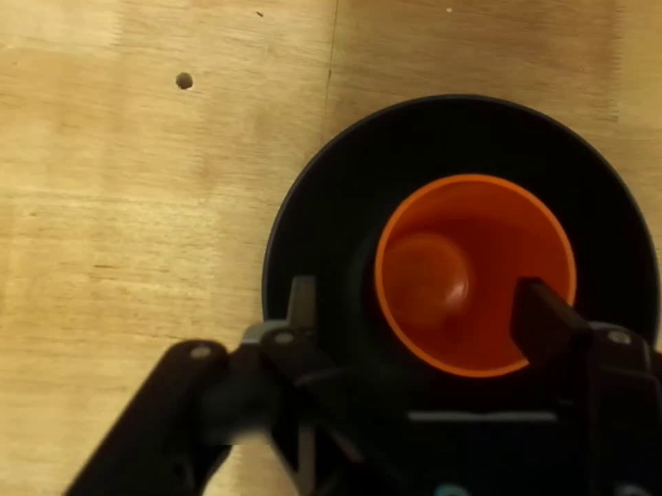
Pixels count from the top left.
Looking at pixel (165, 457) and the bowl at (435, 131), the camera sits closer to pixel (165, 457).
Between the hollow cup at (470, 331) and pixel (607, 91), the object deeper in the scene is pixel (607, 91).
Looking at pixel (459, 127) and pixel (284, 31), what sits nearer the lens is pixel (459, 127).
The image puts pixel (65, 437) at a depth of 261mm.
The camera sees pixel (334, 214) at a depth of 228mm.
